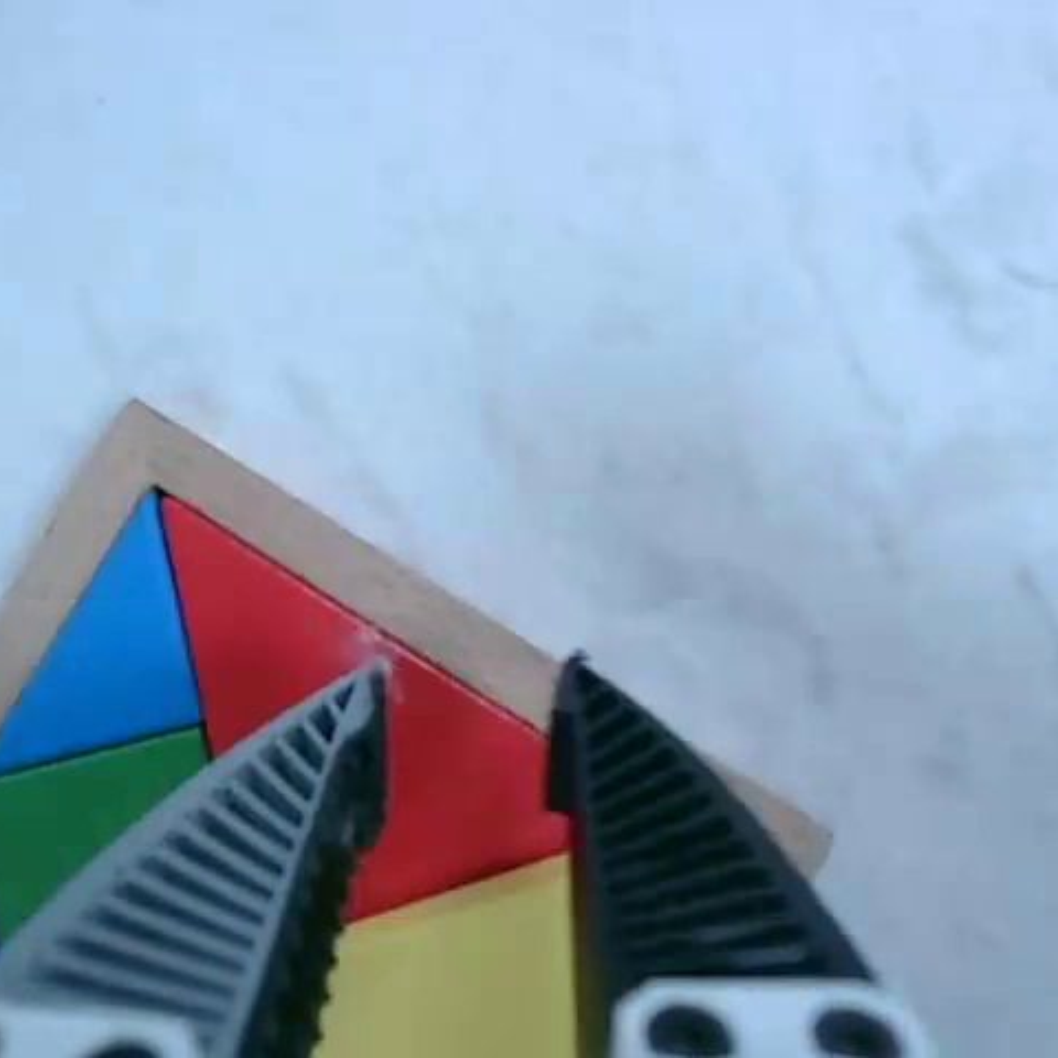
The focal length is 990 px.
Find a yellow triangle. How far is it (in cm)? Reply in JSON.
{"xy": [457, 975], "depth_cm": 14.9}
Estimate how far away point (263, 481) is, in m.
0.148
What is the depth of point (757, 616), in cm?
15.3
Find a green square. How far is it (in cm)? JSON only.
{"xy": [45, 816], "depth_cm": 14.4}
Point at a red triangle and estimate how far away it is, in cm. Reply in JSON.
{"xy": [468, 821], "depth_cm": 14.7}
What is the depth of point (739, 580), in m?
0.154
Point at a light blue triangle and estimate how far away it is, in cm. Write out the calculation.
Position in the image: (115, 682)
Edge pixels: (60, 632), (200, 717)
Size in the image = √((200 − 60)² + (717 − 632)²) = 164 px
Physical size ≈ 2.4 cm
Depth = focal length × physical size ÷ size in the image = 990 × 2.4 ÷ 164 = 14.5 cm
